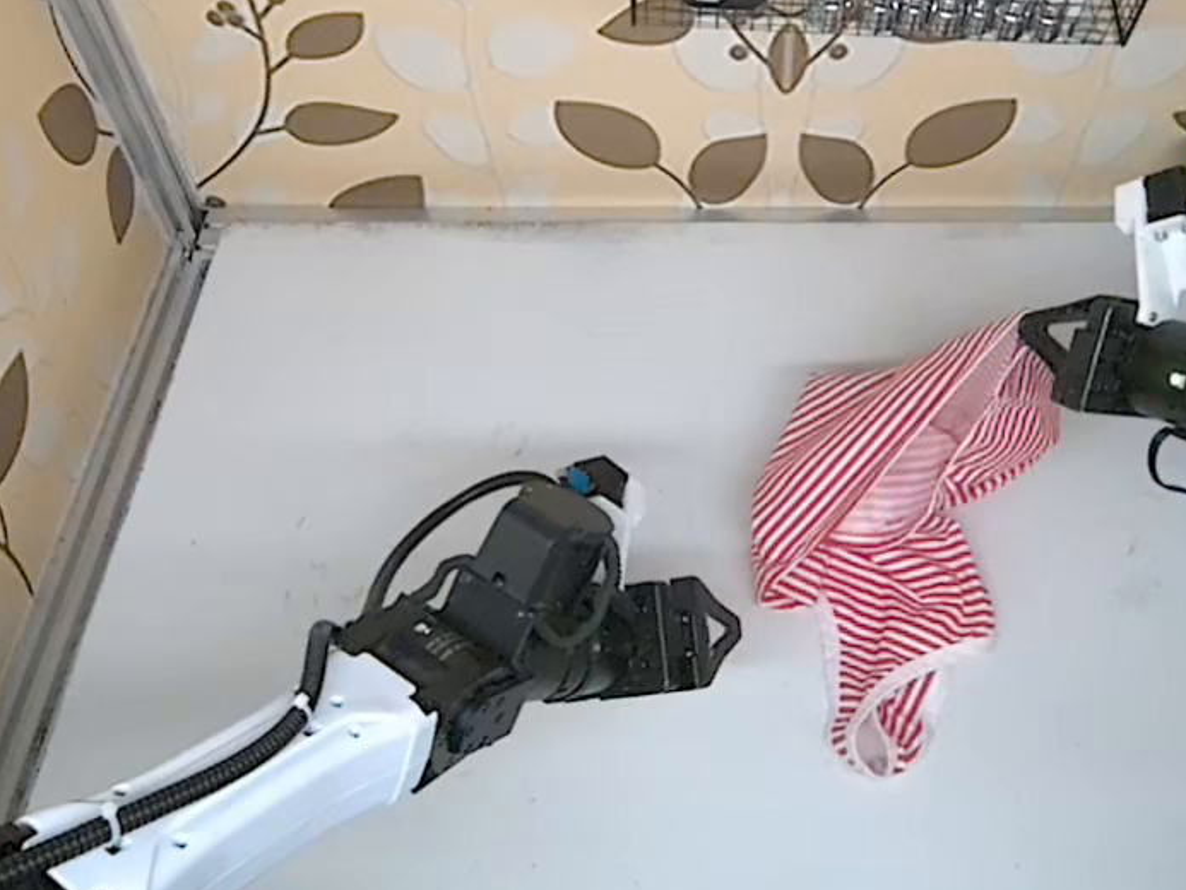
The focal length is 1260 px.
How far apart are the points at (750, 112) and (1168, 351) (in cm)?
55.8
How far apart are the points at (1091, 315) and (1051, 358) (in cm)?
7.3
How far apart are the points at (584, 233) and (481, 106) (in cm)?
15.5
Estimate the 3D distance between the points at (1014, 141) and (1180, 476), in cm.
54.2
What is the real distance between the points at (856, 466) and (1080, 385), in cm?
22.9
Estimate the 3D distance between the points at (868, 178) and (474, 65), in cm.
39.4
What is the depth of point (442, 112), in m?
1.179
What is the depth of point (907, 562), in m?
0.946
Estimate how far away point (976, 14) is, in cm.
89.8
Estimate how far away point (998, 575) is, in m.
0.993
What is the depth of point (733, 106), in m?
1.162
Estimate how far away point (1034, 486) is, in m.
1.016
